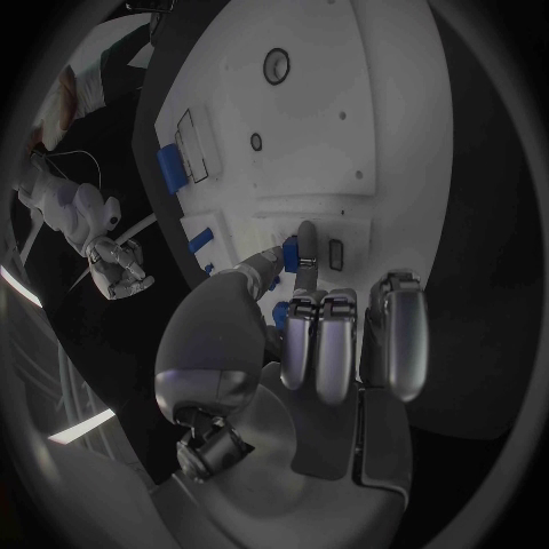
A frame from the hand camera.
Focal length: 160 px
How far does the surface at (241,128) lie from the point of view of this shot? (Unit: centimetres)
10.9cm
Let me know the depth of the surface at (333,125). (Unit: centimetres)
7.3cm
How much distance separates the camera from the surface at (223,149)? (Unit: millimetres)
141mm
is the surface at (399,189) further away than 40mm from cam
yes
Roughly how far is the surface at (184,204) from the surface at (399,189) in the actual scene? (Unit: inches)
12.7in
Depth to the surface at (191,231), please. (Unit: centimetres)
26.5cm
